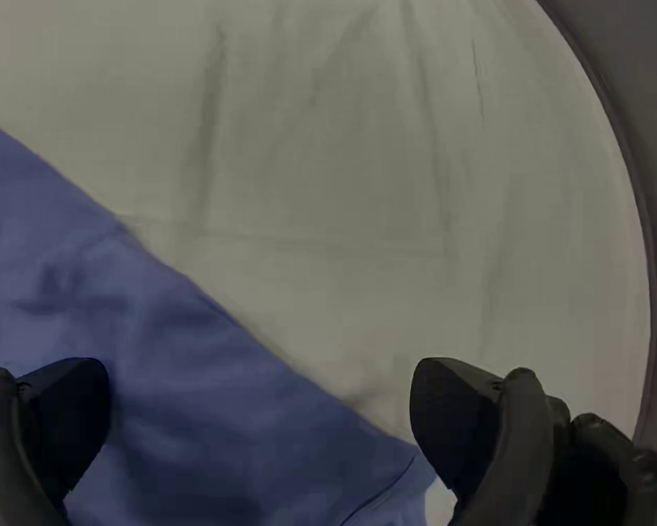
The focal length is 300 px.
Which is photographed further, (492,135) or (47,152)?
(492,135)

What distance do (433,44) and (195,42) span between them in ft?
0.56

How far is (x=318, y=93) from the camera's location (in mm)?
147

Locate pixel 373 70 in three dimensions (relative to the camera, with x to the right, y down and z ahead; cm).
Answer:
(3.4, -11.6, 15.7)

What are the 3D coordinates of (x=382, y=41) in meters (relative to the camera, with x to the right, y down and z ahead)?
(0.045, -0.146, 0.163)

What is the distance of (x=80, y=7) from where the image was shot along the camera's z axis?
0.10 metres

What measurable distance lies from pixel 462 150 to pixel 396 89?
5.5 cm

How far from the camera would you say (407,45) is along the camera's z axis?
16.9cm

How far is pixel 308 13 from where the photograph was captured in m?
0.15

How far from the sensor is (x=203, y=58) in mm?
127

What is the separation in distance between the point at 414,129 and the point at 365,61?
2.05 inches

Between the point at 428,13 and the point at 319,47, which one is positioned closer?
the point at 319,47

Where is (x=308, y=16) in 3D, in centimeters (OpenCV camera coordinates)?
(-0.4, -15.6, 14.8)

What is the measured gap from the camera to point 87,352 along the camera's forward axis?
0.10 meters

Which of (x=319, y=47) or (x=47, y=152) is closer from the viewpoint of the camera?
(x=47, y=152)

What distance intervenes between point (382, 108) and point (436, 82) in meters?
0.05

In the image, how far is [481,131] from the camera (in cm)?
17.3

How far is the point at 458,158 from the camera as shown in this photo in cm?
16.7

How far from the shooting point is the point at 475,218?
0.558ft

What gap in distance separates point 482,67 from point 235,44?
0.651ft

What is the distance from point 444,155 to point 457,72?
3.10 inches
